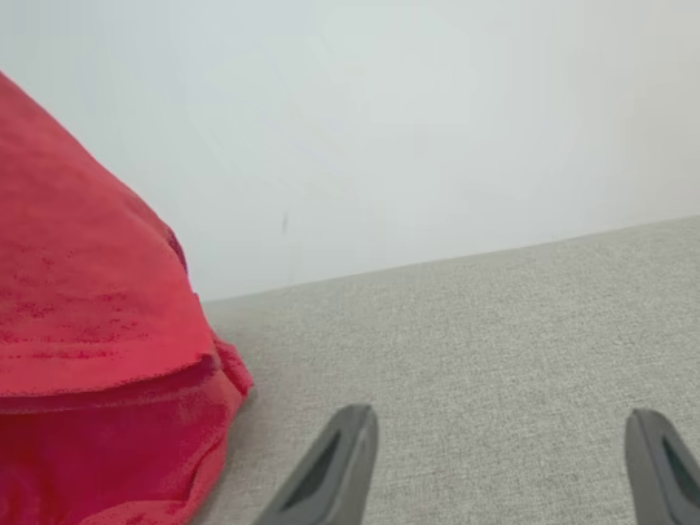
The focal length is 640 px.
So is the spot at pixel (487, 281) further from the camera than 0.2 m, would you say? Yes
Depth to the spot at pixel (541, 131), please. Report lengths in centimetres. 57.8 cm
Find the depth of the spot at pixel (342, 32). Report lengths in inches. 22.1 in
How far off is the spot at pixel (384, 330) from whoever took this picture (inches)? 13.6 in
